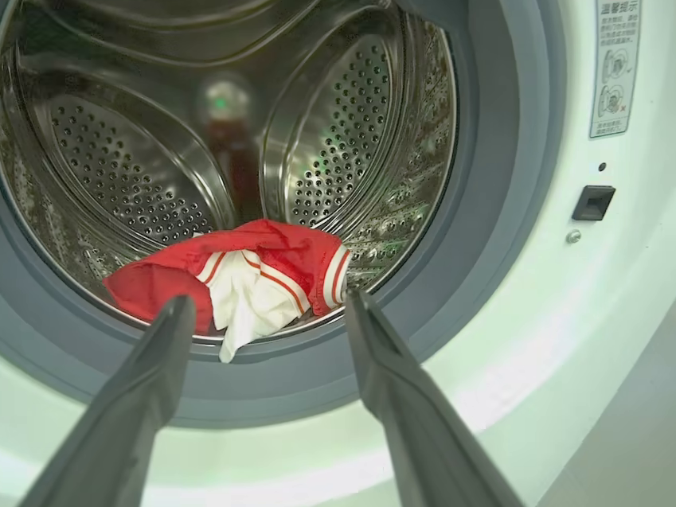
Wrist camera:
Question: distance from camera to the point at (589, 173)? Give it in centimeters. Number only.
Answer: 23.2

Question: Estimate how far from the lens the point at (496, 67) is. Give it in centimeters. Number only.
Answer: 19.5

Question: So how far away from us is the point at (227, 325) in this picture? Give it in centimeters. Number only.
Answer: 29.7

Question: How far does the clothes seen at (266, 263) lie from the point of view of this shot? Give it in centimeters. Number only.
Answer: 31.6

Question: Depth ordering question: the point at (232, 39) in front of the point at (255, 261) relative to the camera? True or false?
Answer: False

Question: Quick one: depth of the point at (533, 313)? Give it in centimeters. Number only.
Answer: 27.7

